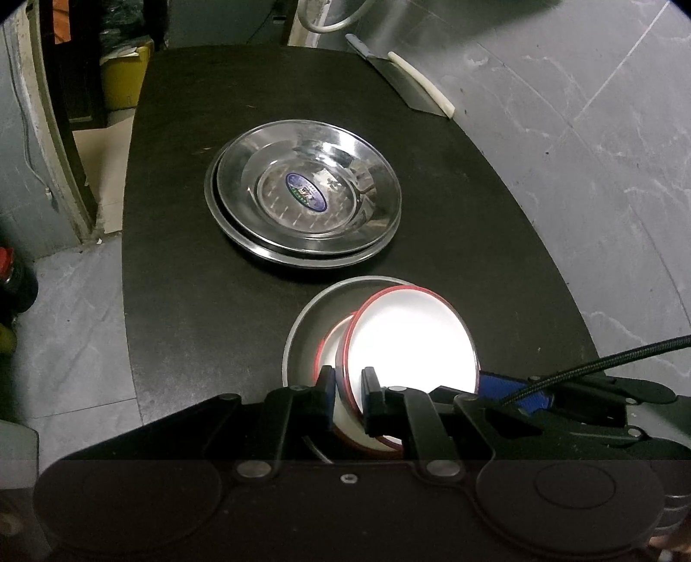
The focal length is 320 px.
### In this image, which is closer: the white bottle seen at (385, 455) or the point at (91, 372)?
no white bottle in this image

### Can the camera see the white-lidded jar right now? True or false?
false

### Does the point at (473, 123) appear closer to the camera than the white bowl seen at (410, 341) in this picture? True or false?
false

